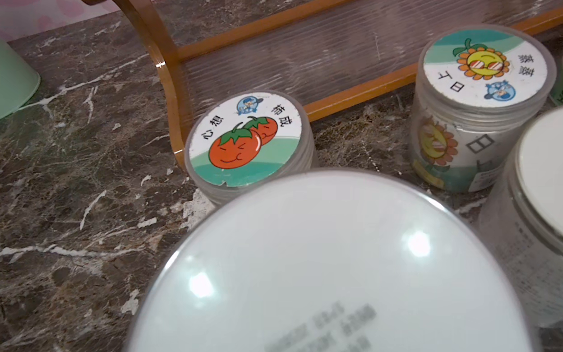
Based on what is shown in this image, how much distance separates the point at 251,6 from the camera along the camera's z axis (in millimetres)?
480

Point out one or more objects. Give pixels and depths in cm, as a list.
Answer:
- jars (481, 65): 18.4 cm

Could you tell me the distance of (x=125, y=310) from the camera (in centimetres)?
25.4

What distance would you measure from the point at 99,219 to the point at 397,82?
31.1 centimetres

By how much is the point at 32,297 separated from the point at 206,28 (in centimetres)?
36.5

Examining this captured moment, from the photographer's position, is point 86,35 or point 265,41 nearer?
point 265,41

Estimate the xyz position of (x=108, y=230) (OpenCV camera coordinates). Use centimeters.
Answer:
(-15.7, 4.8, 30.5)

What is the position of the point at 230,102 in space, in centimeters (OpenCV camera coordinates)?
(-3.4, -4.8, 22.5)

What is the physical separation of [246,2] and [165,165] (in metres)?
0.291

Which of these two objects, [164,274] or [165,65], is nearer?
[164,274]

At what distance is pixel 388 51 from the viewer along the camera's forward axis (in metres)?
0.338

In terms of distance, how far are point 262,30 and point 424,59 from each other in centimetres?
25.1

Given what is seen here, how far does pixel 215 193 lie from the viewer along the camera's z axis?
19.0 centimetres

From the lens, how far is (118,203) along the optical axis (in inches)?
12.65

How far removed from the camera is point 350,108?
0.315m

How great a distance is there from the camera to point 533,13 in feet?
1.031

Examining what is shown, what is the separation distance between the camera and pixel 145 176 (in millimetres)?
334

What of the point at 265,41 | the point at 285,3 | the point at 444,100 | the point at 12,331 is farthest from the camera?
the point at 285,3
